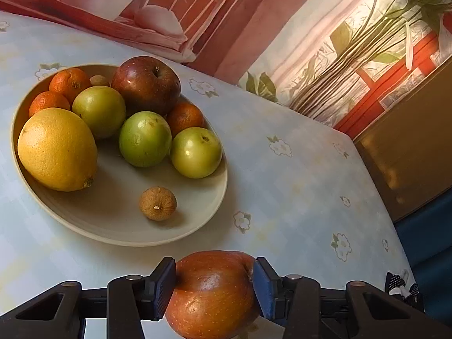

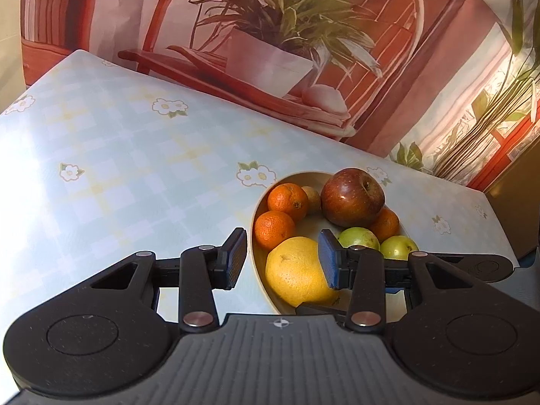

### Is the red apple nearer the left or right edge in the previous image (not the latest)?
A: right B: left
B: left

